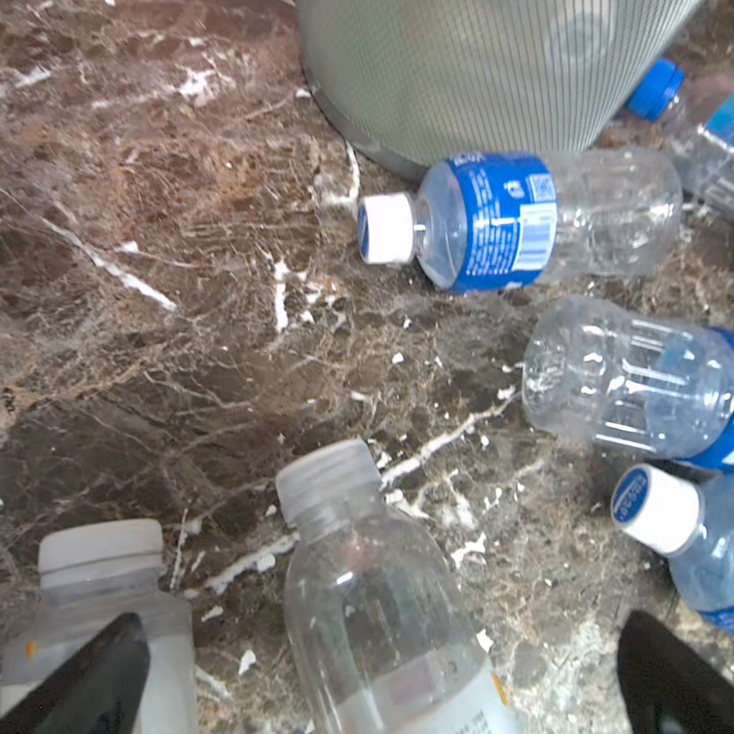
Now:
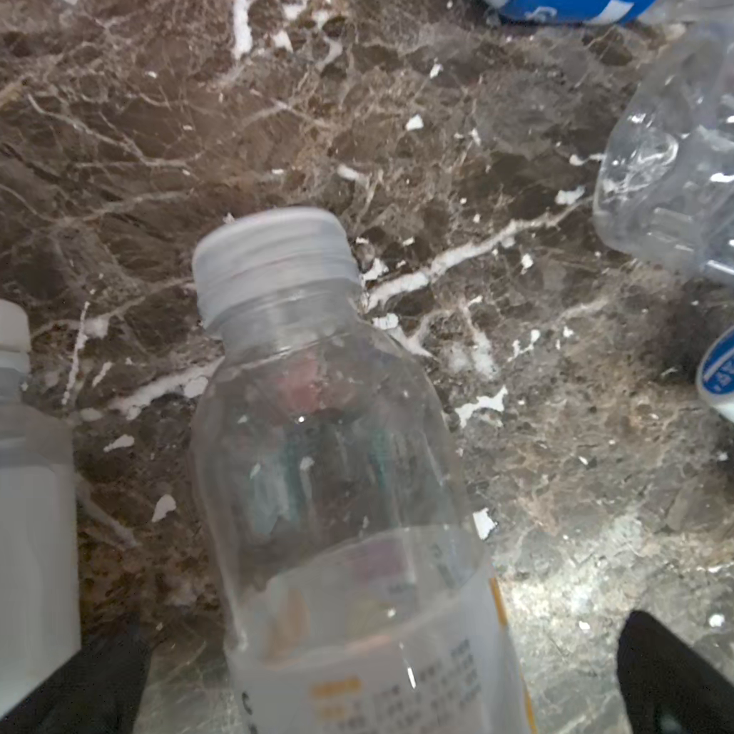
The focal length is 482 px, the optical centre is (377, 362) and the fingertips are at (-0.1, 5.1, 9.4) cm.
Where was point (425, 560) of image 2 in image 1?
[447, 674]
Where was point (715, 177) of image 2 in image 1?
[584, 390]
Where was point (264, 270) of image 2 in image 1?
[325, 484]
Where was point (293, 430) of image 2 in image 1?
[347, 588]
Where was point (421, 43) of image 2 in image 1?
[395, 307]
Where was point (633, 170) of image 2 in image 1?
[542, 376]
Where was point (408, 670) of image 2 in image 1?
[448, 733]
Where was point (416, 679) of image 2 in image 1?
out of view
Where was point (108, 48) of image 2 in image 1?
[195, 335]
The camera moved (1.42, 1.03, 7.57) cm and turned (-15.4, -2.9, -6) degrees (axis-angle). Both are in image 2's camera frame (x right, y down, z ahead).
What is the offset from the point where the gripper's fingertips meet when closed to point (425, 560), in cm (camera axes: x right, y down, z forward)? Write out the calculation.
Match in image 1: (447, 674)
Lens distortion: small, but non-square pixels can throw off triangulation
Depth by eye ≈ 10.0 cm
Right of the camera ≈ 1.0 cm
Down from the camera ≈ 3.8 cm
Offset = (right, down, depth) - fingertips = (1.0, 3.8, 10.0) - (-0.1, 5.1, 9.4) = (1.1, -1.3, 0.6) cm
If I closed now, would that point be between the fingertips? maybe
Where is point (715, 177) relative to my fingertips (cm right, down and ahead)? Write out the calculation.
Match in image 1: (584, 390)
Lens distortion: small, but non-square pixels can throw off triangulation
Depth by eye ≈ 12.1 cm
Right of the camera ≈ 8.5 cm
Down from the camera ≈ -4.4 cm
Offset = (right, down, depth) - fingertips = (8.5, -4.4, 12.1) - (-0.1, 5.1, 9.4) = (8.6, -9.5, 2.7) cm
If I closed now, would that point be between the fingertips? no
